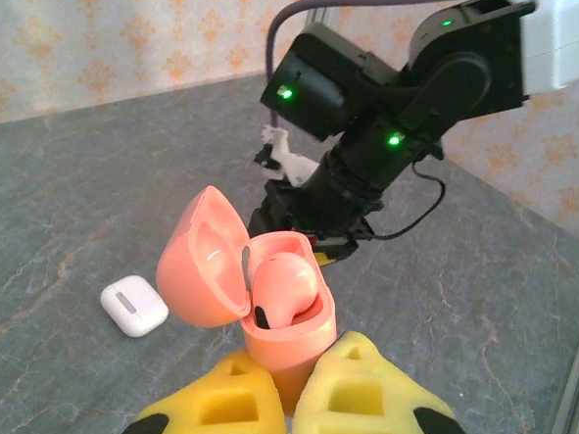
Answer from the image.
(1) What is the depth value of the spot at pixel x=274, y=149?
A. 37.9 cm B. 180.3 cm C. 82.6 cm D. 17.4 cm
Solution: A. 37.9 cm
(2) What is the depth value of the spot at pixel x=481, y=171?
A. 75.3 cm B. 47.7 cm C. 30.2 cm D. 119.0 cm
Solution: A. 75.3 cm
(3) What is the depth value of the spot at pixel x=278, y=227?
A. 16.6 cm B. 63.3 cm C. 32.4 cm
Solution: C. 32.4 cm
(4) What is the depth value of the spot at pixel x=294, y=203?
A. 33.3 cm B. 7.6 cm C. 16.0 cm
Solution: A. 33.3 cm
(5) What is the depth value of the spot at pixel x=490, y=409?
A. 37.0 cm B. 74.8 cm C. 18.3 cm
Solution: A. 37.0 cm
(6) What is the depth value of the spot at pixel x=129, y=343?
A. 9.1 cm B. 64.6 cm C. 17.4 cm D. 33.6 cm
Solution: D. 33.6 cm
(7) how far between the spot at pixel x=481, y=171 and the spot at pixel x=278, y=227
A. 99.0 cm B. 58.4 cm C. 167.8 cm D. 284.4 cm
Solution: B. 58.4 cm
